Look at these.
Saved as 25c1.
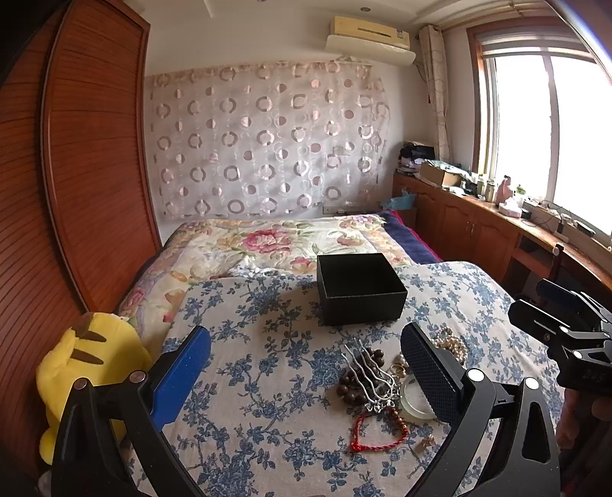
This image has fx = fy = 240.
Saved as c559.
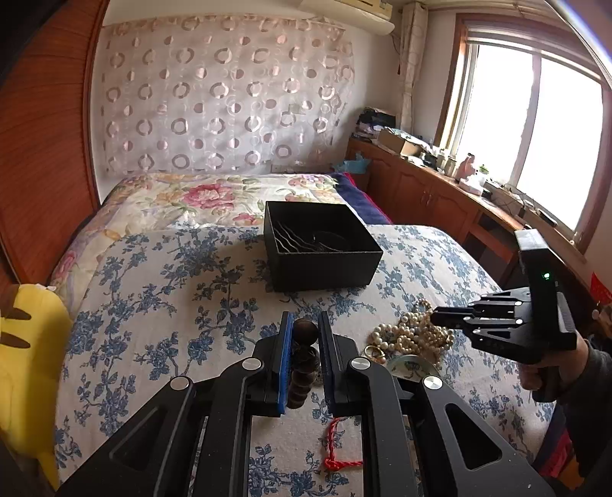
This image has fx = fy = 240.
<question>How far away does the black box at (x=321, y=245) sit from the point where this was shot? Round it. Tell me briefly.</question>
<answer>The camera is separated from the black box at (x=321, y=245) by 33 centimetres.</answer>
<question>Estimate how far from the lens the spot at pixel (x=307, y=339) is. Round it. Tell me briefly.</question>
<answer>The camera is separated from the spot at pixel (x=307, y=339) by 11 centimetres.</answer>
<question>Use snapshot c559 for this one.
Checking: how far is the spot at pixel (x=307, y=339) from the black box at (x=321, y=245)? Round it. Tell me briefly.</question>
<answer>From the spot at pixel (x=307, y=339) to the black box at (x=321, y=245) it is 22 centimetres.</answer>
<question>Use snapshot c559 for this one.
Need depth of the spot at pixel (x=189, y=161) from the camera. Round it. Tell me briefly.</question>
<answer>Seen from the camera, the spot at pixel (x=189, y=161) lies at a depth of 176 centimetres.</answer>
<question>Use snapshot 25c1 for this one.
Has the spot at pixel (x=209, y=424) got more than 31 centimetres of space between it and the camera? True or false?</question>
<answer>false</answer>
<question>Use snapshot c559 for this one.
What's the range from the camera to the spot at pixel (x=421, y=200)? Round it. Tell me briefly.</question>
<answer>In camera coordinates, the spot at pixel (x=421, y=200) has a depth of 148 centimetres.</answer>
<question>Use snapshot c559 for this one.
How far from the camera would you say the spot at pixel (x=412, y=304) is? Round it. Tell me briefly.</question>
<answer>Relative to the camera, the spot at pixel (x=412, y=304) sits at a depth of 29 centimetres.</answer>
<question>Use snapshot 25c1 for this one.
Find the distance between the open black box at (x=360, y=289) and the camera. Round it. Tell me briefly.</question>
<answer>The open black box at (x=360, y=289) appears at a camera distance of 43 centimetres.</answer>
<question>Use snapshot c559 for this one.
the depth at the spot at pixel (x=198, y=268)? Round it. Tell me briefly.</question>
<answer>The spot at pixel (x=198, y=268) appears at a camera distance of 28 centimetres.</answer>
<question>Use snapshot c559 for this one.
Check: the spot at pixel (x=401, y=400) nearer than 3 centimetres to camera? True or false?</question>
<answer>false</answer>
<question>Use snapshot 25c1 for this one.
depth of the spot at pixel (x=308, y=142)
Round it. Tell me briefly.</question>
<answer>Relative to the camera, the spot at pixel (x=308, y=142) sits at a depth of 197 centimetres.</answer>
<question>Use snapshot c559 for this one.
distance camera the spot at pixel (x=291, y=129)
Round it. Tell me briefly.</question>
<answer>From the lens, the spot at pixel (x=291, y=129) is about 190 centimetres away.</answer>
